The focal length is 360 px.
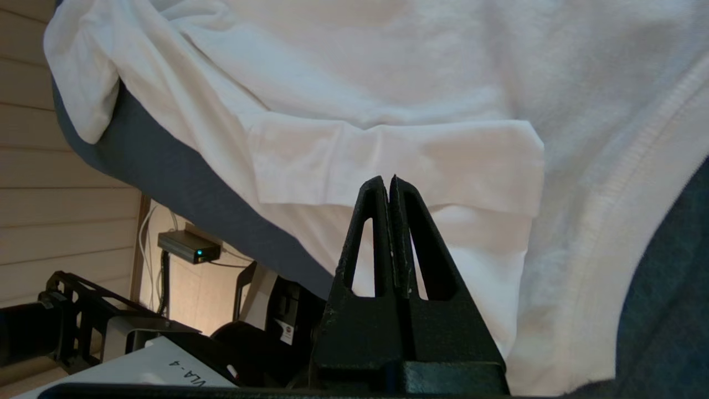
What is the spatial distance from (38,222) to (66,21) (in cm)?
126.0

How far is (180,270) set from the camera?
1504mm

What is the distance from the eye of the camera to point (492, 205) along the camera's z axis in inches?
7.79

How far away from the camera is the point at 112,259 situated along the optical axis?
156.5 cm

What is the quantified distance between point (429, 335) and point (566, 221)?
150mm

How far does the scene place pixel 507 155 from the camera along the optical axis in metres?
0.19

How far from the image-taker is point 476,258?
20.7 centimetres

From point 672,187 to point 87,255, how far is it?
185.3cm

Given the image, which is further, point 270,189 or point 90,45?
point 90,45

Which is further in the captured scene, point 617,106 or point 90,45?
point 90,45

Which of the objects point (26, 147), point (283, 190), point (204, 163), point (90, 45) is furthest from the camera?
point (26, 147)

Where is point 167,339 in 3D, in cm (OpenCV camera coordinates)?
(-26.7, 19.5, 49.8)

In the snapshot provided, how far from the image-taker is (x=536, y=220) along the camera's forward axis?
196 millimetres

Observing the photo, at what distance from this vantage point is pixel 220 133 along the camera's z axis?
0.32m

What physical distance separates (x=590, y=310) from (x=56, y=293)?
0.81 meters

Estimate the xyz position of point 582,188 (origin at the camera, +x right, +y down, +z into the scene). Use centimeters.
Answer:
(11.6, -0.6, 18.2)

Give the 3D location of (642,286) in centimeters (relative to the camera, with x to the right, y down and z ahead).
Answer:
(14.4, 4.3, 17.8)

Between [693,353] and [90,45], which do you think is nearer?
[693,353]

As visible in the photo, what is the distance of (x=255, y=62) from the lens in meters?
0.29

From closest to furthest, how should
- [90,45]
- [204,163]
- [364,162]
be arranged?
[364,162] < [204,163] < [90,45]

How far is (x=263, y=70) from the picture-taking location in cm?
28.8

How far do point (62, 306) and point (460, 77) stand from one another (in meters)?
0.73
